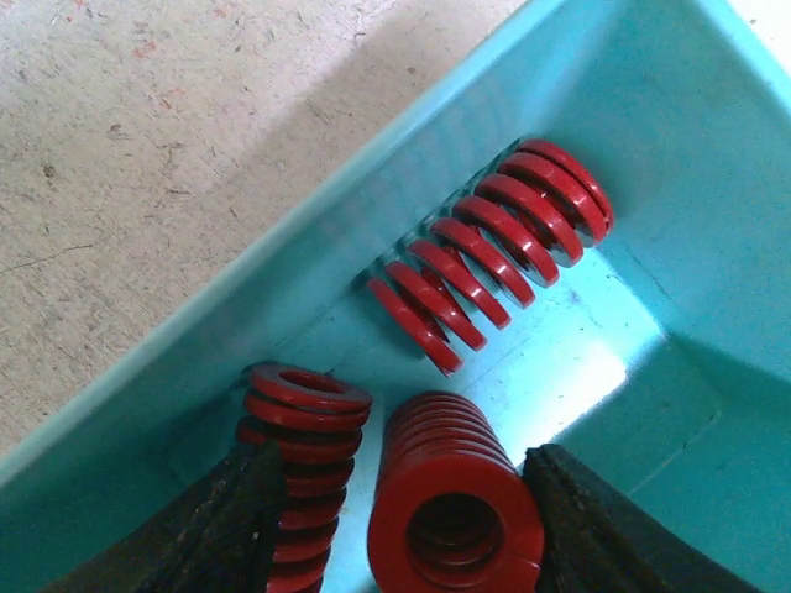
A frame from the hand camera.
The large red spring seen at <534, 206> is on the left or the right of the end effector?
right
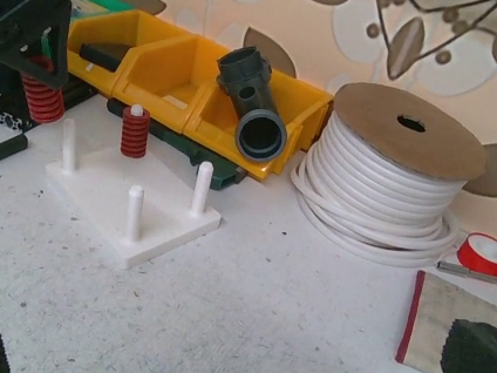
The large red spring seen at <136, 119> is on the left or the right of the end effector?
left
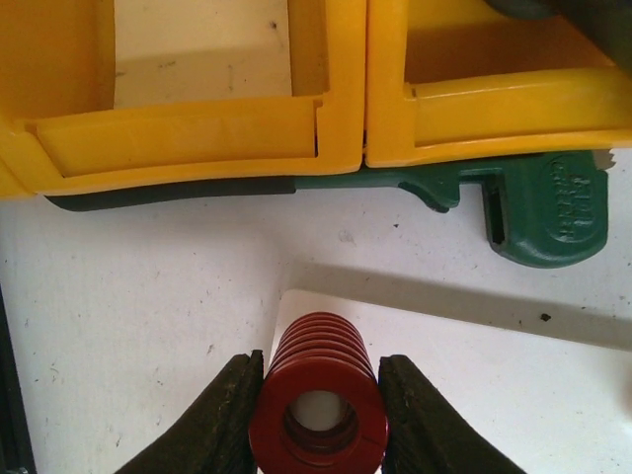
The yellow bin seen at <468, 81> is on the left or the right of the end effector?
right
